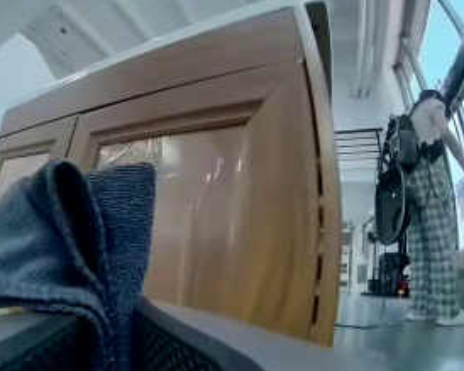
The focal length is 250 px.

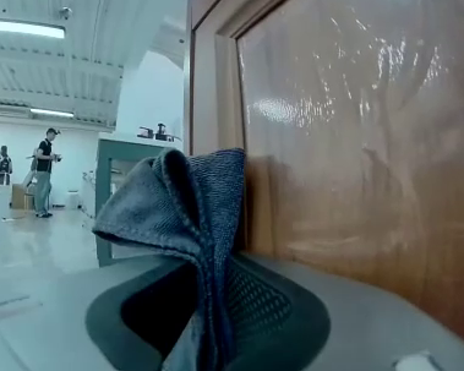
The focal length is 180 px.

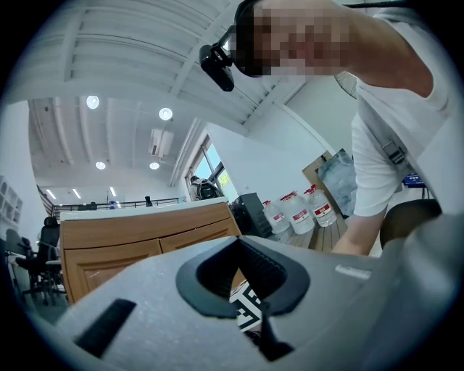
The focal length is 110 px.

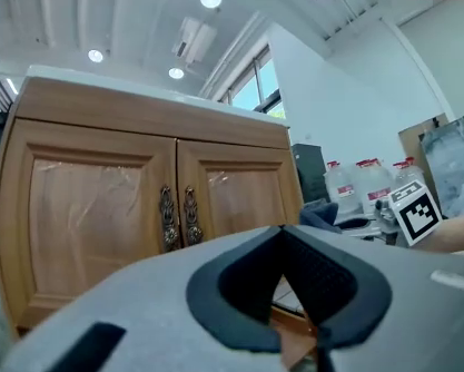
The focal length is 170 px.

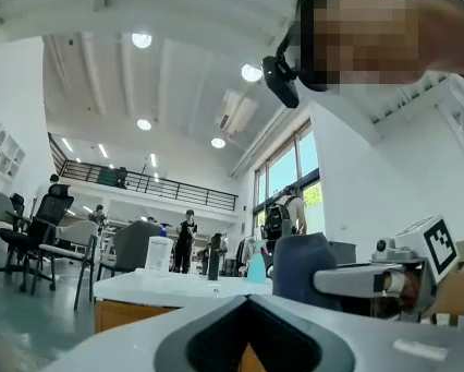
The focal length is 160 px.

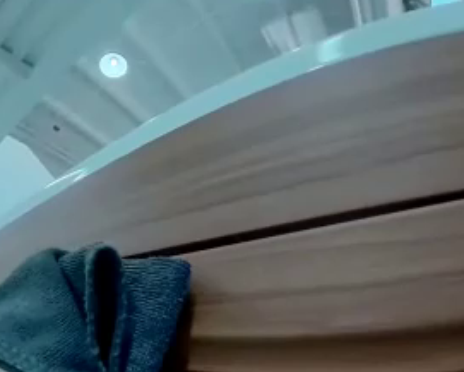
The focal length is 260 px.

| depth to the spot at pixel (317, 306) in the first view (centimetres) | 17.0 |
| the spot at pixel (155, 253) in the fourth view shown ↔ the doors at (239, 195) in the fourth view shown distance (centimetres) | 17.1 |
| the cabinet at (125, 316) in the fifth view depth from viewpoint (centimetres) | 20.5 |
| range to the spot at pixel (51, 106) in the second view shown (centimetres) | 327.5 |
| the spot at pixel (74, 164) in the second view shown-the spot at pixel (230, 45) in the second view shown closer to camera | spot at pixel (230, 45) in the second view shown |
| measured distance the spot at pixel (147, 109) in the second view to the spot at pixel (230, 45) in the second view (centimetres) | 368.8 |
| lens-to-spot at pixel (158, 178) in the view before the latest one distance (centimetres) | 642.3 |
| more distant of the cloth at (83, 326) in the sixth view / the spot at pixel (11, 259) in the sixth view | spot at pixel (11, 259) in the sixth view |
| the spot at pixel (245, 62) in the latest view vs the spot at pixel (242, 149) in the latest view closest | spot at pixel (242, 149) in the latest view |
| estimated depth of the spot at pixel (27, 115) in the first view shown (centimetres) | 34.9 |
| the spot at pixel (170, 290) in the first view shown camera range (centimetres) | 20.0 |
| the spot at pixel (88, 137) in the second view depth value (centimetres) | 444.7 |
